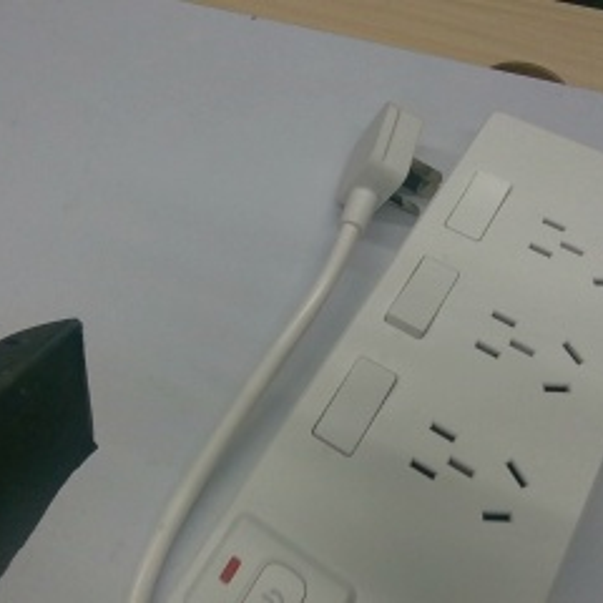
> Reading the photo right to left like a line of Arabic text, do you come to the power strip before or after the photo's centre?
Before
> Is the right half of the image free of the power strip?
No
